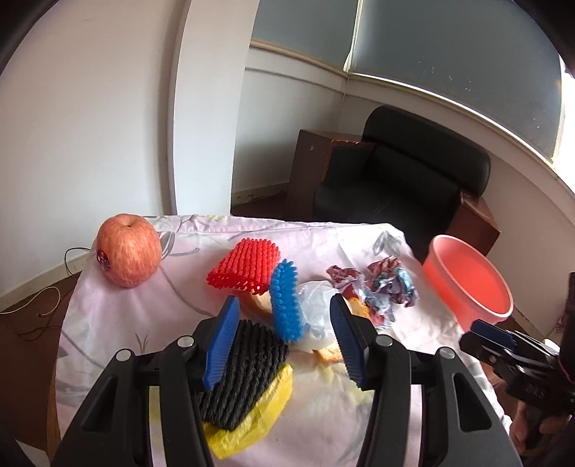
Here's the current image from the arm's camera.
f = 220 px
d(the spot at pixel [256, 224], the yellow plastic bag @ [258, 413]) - 253 millimeters
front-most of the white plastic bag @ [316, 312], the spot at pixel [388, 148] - the white plastic bag @ [316, 312]
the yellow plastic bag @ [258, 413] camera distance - 119 millimeters
